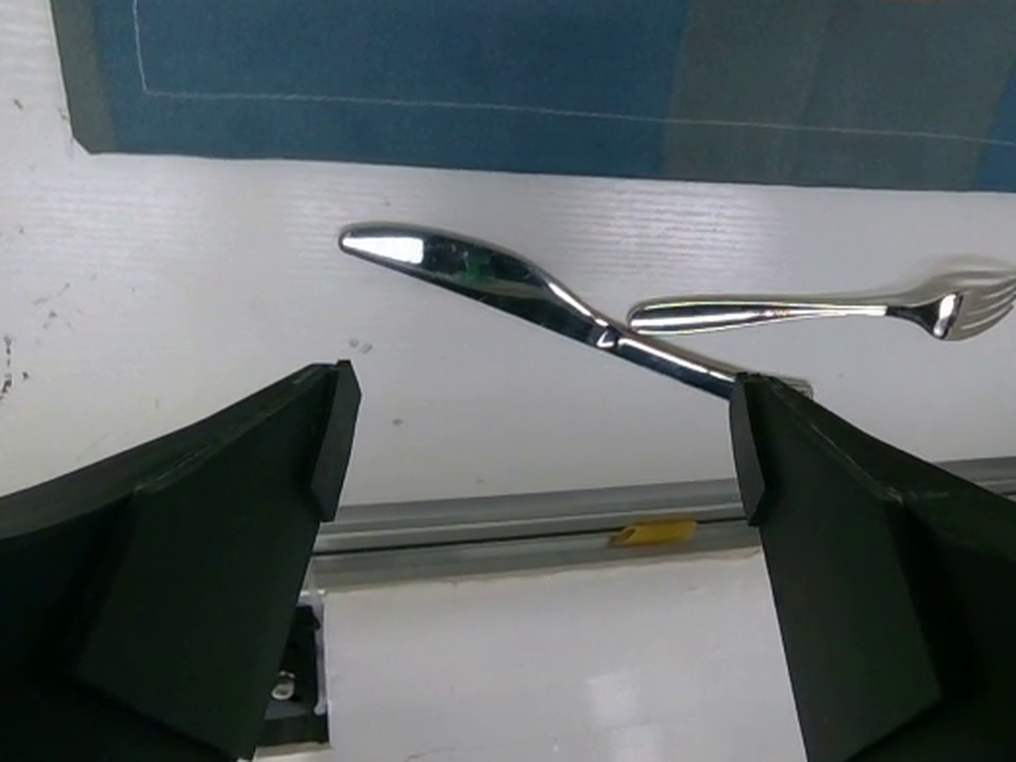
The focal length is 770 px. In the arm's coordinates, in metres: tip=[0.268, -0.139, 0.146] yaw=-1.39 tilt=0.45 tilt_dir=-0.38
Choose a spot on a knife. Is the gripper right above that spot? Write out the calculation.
Knife: pixel (513, 291)
Where the gripper would land: (456, 167)
Error right in the picture ≈ 0.019 m
Error up in the picture ≈ -0.052 m
Picture right, in the arm's axes = (cos(yaw), sin(yaw)) = (cos(-1.39), sin(-1.39)) = (0.180, -0.984)
Picture up, in the arm's axes = (-sin(yaw), cos(yaw)) = (0.984, 0.180)
Move = error right × picture right + error up × picture up = 0.019 × (0.180, -0.984) + (-0.052) × (0.984, 0.180) = (-0.048, -0.028) m
Goal = tip + move = (0.268, -0.139) + (-0.048, -0.028) = (0.220, -0.167) m
Length of the move = √((-0.048)² + (-0.028)²) = 0.056 m
Lined up (within 0.02 m)? 0.056 ≥ 0.02, so no
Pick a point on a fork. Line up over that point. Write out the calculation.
Fork: pixel (823, 308)
Where the gripper would land: (456, 167)
Error right in the picture ≈ 0.156 m
Error up in the picture ≈ -0.077 m
Picture right, in the arm's axes = (cos(yaw), sin(yaw)) = (cos(-1.39), sin(-1.39)) = (0.180, -0.984)
Picture up, in the arm's axes = (-sin(yaw), cos(yaw)) = (0.984, 0.180)
Move = error right × picture right + error up × picture up = 0.156 × (0.180, -0.984) + (-0.077) × (0.984, 0.180) = (-0.048, -0.167) m
Goal = tip + move = (0.268, -0.139) + (-0.048, -0.167) = (0.220, -0.306) m
Length of the move = √((-0.048)² + (-0.167)²) = 0.174 m
Already lined up (within 0.02 m)? 0.174 ≥ 0.02, so no
